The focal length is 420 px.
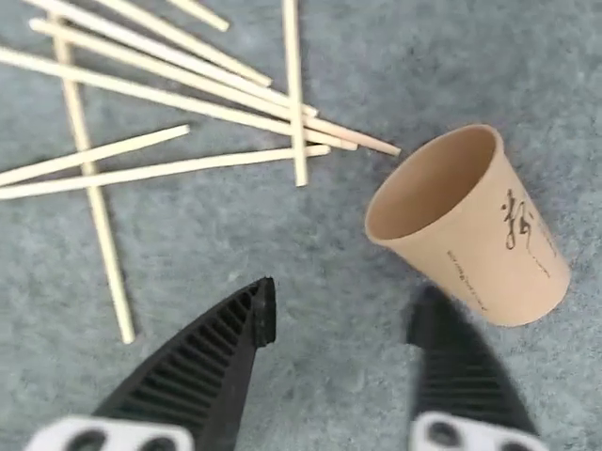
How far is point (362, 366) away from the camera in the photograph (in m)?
0.264

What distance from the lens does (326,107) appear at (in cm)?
23.1

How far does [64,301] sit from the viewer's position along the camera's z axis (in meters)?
0.239

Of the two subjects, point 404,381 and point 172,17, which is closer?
point 172,17

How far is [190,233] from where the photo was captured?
0.779ft

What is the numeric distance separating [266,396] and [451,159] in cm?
17.7

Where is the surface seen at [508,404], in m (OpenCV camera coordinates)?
(0.039, 0.035, 0.083)

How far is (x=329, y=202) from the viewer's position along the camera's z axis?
0.792 feet

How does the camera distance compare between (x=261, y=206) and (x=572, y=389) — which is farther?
(x=572, y=389)

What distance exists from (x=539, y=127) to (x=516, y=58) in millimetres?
41

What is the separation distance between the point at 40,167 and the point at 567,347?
32.8cm

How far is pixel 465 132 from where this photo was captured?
0.690ft

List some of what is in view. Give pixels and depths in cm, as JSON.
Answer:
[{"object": "paper cup", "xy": [469, 225], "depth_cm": 17.8}]

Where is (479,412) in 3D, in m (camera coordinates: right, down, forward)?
(0.032, 0.036, 0.081)

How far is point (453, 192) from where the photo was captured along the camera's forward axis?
0.233m

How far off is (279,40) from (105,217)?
0.132 metres

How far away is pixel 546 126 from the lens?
9.61 inches

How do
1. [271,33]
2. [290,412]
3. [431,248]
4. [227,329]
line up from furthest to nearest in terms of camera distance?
[290,412], [271,33], [431,248], [227,329]
